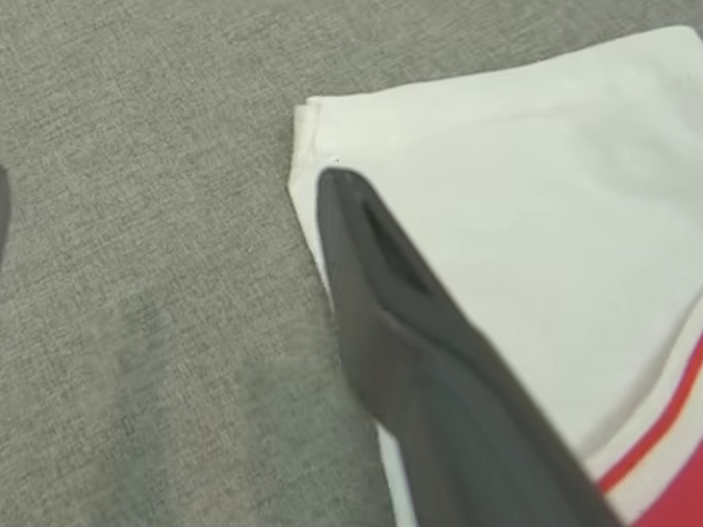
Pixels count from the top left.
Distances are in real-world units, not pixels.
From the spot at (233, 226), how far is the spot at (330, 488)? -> 0.071 m
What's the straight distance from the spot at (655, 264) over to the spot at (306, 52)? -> 0.111 m
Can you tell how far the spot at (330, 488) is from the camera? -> 0.204 m
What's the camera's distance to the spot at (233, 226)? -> 0.217 m
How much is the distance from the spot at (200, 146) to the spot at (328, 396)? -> 0.078 m
